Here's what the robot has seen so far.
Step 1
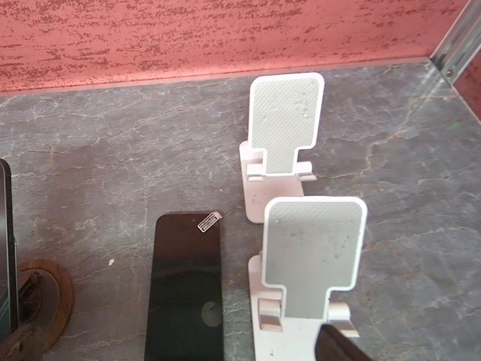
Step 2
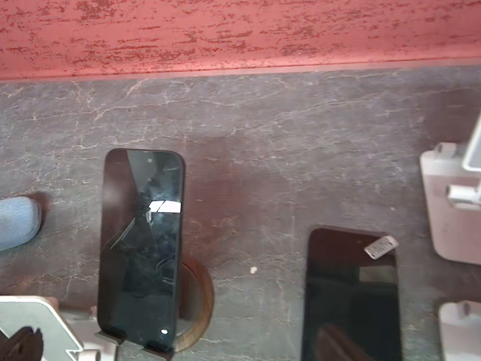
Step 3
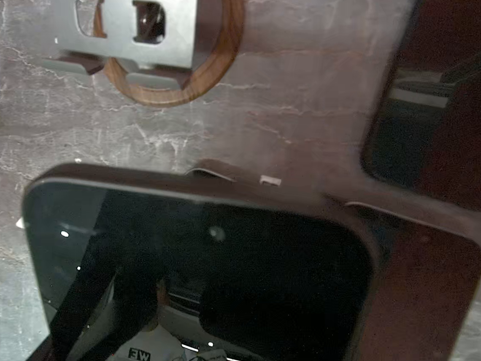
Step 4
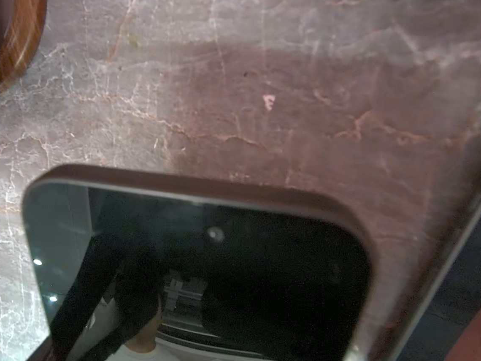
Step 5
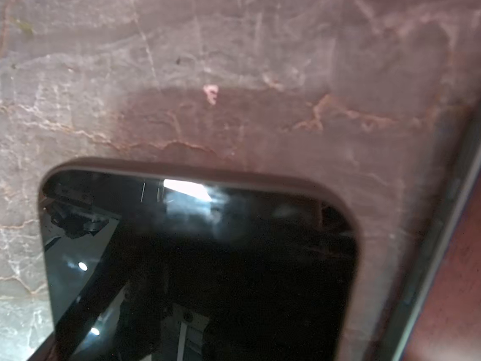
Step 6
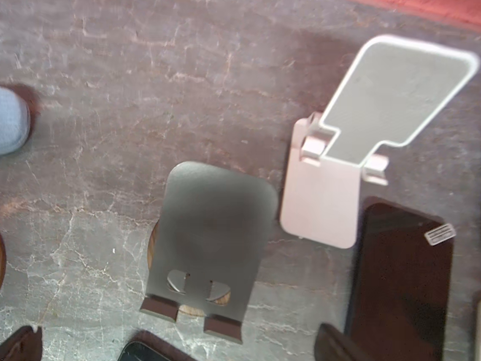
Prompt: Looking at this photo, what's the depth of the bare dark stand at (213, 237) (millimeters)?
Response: 180 millimeters.

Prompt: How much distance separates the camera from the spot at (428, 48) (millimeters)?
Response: 200 millimeters.

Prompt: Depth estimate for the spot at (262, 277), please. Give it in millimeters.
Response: 260 millimeters.

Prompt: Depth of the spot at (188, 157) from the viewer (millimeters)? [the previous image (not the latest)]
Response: 93 millimeters.

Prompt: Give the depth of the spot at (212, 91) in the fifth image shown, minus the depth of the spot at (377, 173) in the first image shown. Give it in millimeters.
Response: -293 millimeters.

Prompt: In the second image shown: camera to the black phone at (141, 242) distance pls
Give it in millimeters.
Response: 214 millimeters.

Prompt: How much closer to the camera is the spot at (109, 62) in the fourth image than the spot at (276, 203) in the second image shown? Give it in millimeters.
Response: 213 millimeters.

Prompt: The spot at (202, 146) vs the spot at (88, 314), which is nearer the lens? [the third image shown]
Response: The spot at (88, 314).

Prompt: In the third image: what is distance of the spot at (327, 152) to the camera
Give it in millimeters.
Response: 177 millimeters.

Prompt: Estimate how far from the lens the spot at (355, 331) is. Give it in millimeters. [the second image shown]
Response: 268 millimeters.

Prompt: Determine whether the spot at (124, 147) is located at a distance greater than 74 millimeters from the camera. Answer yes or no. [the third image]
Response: Yes.

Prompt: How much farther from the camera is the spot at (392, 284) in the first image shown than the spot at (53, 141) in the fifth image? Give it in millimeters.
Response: 226 millimeters.

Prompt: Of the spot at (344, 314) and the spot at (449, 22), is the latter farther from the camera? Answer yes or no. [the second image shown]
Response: Yes.

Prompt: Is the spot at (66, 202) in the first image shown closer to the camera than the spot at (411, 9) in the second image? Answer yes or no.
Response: Yes.

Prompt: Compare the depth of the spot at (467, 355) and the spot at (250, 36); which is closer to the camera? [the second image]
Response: The spot at (467, 355).

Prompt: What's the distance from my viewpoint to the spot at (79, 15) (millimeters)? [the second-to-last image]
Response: 84 millimeters.

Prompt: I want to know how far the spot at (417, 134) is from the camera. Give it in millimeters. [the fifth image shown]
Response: 98 millimeters.

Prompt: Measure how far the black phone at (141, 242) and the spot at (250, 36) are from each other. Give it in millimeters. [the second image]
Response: 346 millimeters.

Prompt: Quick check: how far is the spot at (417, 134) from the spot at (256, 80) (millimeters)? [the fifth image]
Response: 49 millimeters.

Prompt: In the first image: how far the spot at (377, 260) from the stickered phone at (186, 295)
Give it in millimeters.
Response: 195 millimeters.

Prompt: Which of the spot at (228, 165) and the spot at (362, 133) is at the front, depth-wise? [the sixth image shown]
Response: The spot at (362, 133).

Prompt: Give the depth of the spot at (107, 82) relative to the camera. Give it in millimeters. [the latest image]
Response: 282 millimeters.

